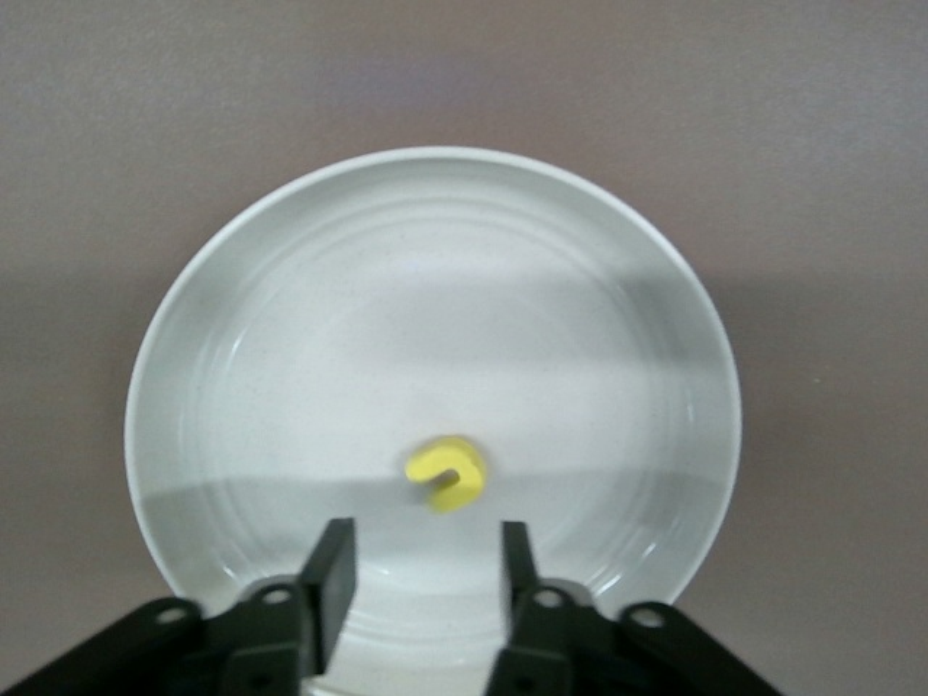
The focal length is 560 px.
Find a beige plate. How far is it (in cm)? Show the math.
Position in the image: (609, 290)
Edge pixels: (149, 550), (702, 288)
Size in the image = √((702 - 149)² + (550 - 288)²) = 612 px
Physical size ≈ 19.4 cm
Depth = focal length · physical size / size in the image = 560 · 19.4 / 612 = 17.8 cm
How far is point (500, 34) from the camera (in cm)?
17.4
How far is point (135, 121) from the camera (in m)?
0.172
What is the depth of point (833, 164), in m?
0.192
